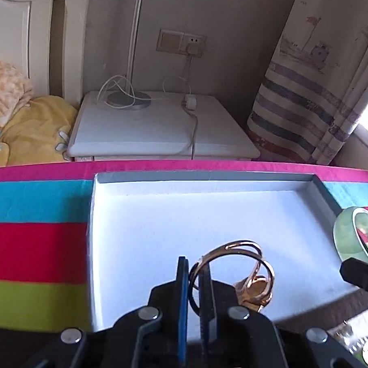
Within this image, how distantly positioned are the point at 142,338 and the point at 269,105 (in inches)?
31.22

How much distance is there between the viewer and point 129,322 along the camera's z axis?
0.068m

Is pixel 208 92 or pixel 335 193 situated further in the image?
pixel 208 92

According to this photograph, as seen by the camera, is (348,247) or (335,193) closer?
(348,247)

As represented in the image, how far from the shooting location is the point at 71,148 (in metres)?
0.575

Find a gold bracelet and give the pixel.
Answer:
[234, 273]

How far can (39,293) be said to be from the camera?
17.2 cm

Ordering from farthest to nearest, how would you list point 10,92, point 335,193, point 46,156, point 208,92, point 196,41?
1. point 208,92
2. point 196,41
3. point 10,92
4. point 46,156
5. point 335,193

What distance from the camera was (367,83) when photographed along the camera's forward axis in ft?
1.482

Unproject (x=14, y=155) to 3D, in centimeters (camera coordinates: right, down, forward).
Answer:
(-44.6, -8.3, 54.7)

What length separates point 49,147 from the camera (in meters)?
0.587

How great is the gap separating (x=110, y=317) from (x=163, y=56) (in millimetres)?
881

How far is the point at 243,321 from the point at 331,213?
0.941ft

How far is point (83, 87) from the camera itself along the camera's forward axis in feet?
2.725

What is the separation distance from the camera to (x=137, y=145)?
2.030ft

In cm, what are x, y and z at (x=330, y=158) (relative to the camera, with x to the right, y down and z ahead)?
(38.9, -7.5, 58.8)

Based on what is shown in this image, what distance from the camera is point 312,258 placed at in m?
0.248

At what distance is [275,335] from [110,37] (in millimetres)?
924
